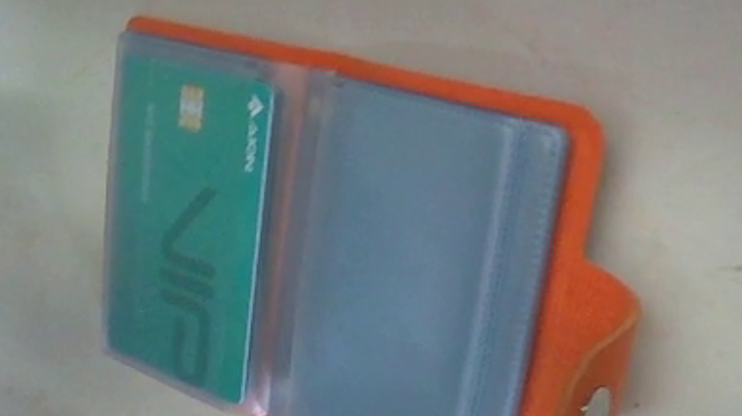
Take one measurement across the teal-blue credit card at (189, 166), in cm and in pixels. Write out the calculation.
True size: about 9.3 cm
Edges: (171, 379), (199, 48)
Apparent size = sqrt((199 - 171)^2 + (379 - 48)^2) = 332 px
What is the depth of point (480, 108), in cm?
16.5
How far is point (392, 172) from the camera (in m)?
0.18
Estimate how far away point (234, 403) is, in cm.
20.7
